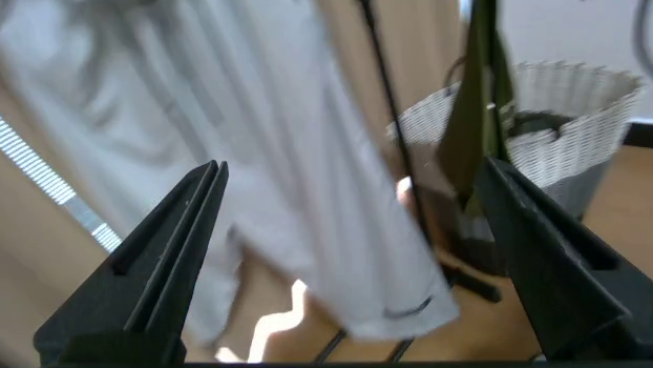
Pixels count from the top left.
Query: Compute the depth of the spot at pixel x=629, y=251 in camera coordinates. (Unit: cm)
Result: 85.4 cm, roughly.
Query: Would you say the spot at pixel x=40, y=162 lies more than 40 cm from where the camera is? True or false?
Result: true
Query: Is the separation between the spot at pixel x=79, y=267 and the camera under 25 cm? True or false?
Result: false
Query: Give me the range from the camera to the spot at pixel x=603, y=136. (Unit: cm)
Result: Looks like 62.5 cm.
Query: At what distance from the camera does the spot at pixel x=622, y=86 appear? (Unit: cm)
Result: 75.1 cm from the camera.
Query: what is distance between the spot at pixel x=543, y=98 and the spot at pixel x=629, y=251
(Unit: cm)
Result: I'd say 44.3 cm.
